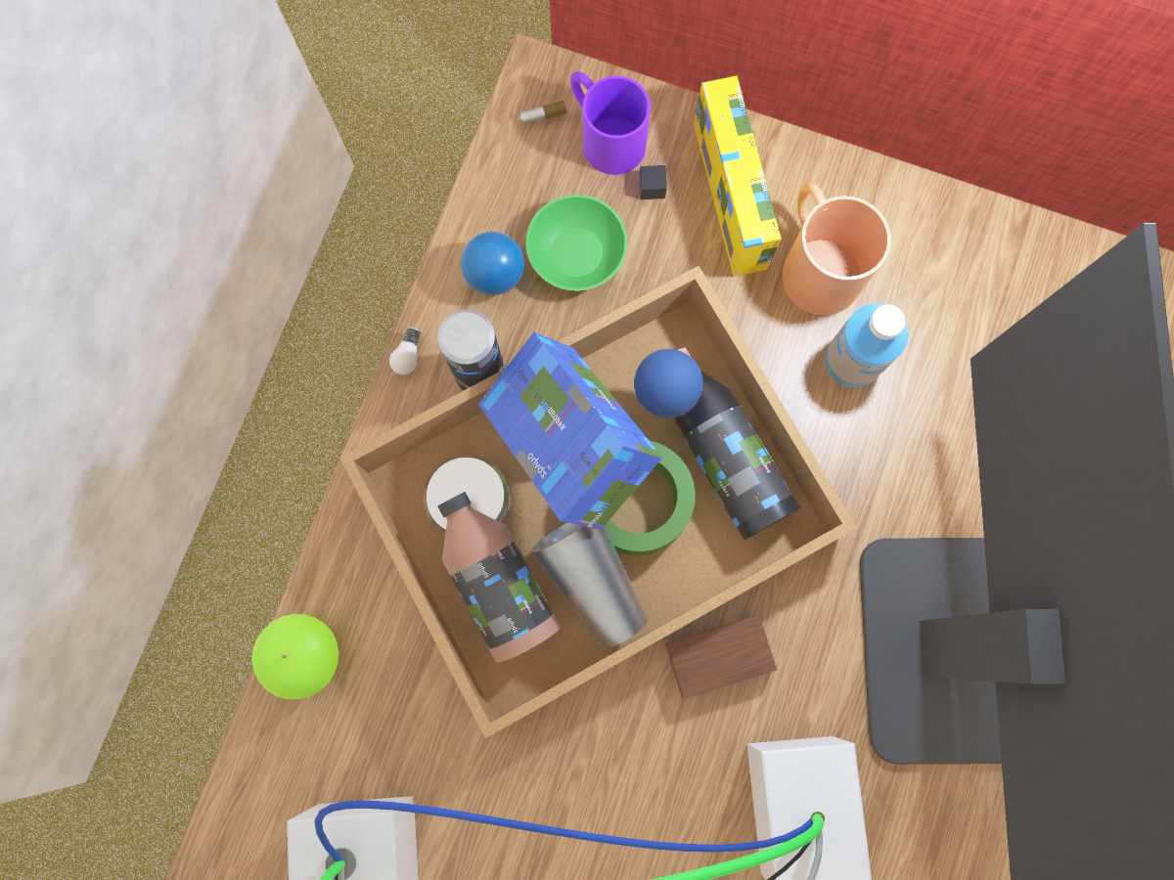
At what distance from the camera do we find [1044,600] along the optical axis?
33.78 inches

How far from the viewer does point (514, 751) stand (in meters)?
1.08

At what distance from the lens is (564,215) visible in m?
1.17

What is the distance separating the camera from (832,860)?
96.8 cm

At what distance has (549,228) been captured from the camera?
1.17m

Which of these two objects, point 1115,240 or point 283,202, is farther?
point 283,202

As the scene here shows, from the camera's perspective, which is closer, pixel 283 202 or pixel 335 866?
pixel 335 866

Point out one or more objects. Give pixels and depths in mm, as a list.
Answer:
- block [721,656]: 1068 mm
- battery [543,112]: 1195 mm

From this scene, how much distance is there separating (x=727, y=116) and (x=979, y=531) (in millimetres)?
493

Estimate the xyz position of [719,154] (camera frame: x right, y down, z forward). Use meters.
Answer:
(0.134, -0.288, 1.110)

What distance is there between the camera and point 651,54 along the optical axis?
1.40 metres

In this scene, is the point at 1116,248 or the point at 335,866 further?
the point at 335,866

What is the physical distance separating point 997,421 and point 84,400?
992 millimetres

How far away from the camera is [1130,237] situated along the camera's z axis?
718mm

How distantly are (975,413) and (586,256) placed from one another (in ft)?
1.41

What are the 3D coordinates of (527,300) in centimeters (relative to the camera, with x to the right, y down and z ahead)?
(-6.3, -14.8, 116.8)

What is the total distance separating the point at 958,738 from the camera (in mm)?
1071

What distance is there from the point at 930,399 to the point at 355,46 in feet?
4.07
